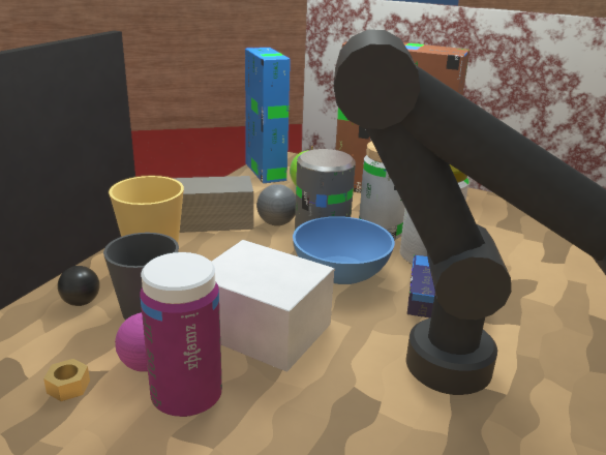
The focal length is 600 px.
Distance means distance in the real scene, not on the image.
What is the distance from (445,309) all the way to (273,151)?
19.95 inches

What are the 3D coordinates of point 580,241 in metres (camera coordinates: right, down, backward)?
(0.207, 0.010, -0.452)

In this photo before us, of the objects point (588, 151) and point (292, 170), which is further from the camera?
point (588, 151)

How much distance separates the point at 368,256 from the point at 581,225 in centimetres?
32.0

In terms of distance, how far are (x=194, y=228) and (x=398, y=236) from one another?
27.1cm

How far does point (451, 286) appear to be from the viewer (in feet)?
1.619

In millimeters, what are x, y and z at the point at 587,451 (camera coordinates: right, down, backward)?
(229, 180, -486)

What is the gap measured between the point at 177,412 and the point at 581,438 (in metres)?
0.334

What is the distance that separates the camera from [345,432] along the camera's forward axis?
0.493m

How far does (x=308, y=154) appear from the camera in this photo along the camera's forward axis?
76.8 centimetres

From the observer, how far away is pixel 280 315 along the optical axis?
533 mm

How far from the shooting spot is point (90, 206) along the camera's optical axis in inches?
47.50

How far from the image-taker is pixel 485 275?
1.596 ft

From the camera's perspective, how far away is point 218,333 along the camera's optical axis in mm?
488

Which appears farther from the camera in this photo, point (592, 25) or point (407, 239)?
point (592, 25)

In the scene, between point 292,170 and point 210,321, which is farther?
point 292,170

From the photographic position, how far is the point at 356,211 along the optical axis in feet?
2.890
